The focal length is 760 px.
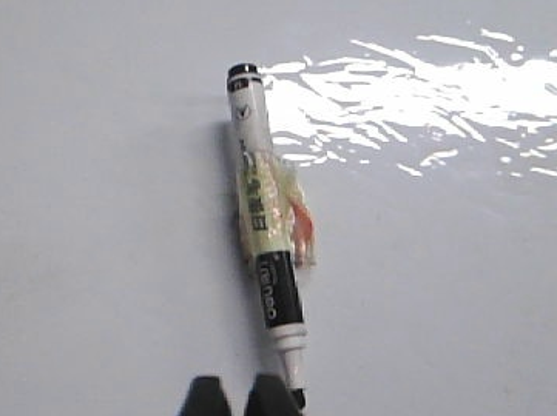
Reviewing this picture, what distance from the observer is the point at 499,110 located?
13.50 inches

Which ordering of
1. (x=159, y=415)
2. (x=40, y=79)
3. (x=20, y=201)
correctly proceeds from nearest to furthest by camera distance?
(x=159, y=415)
(x=20, y=201)
(x=40, y=79)

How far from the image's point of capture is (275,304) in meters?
0.281

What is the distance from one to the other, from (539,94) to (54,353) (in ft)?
0.772

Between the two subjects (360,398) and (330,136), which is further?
(330,136)

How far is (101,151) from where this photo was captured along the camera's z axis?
319mm

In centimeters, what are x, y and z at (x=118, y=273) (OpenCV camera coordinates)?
(-6.4, 2.6, 30.1)

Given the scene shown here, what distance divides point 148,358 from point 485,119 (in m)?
0.178

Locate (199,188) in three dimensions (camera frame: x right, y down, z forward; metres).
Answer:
(-0.033, -0.008, 0.317)

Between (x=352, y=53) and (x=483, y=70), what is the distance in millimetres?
59

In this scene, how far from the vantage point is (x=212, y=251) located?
30.8 cm

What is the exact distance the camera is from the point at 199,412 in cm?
9.8

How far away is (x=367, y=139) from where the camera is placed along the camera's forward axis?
1.090 ft

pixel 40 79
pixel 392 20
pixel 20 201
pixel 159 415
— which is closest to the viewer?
pixel 159 415

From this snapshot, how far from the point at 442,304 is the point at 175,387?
111mm

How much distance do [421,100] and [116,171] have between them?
0.137m

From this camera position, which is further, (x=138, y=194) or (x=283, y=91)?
(x=283, y=91)

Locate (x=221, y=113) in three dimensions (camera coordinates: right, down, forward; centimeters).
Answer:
(-2.5, -4.1, 33.1)

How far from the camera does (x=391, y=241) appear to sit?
0.317 metres

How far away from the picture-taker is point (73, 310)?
0.965ft

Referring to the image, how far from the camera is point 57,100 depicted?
325 mm

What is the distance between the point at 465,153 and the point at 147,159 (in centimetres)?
13.7
